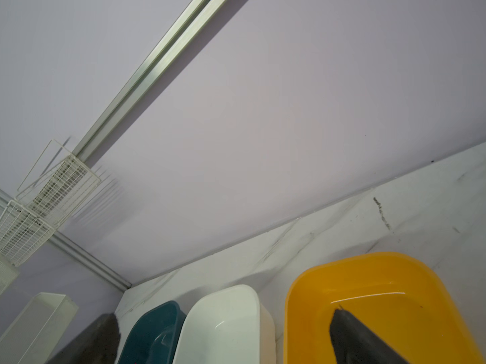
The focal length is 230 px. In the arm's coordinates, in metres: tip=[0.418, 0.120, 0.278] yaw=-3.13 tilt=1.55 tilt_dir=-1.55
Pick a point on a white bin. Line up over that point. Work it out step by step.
White bin: pixel (227, 330)
Going straight down, the gripper lands: below the image
Gap right in the image ~ -0.179 m
Gap up in the image ~ 0.190 m
Image right, in the arm's axes = (cos(yaw), sin(yaw)) = (cos(-3.13), sin(-3.13)) = (-1.000, -0.012)
Image up, in the arm's axes = (-sin(yaw), cos(yaw)) = (0.012, -1.000)
Move = gap right * image right + gap up * image up = -0.179 * (-1.000, -0.012) + 0.190 * (0.012, -1.000) = (0.181, -0.188) m
Target = tip + move = (0.418, 0.120) + (0.181, -0.188) = (0.599, -0.068) m
Length of the move = sqrt(0.181**2 + (-0.188)**2) = 0.261 m
Lined up before moving (within 0.02 m)? 0.261 >= 0.02, so no
